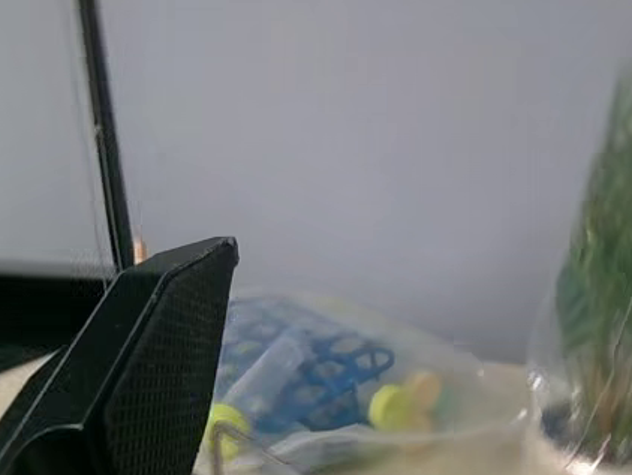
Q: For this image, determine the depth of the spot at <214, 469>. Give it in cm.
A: 38.0 centimetres
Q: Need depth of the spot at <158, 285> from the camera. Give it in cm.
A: 7.5 centimetres
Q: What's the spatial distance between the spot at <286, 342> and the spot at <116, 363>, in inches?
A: 16.4 inches
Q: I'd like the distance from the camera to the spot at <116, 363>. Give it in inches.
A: 2.5 inches
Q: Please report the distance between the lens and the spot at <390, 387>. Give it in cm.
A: 47.3 centimetres
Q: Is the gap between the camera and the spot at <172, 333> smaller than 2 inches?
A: nope
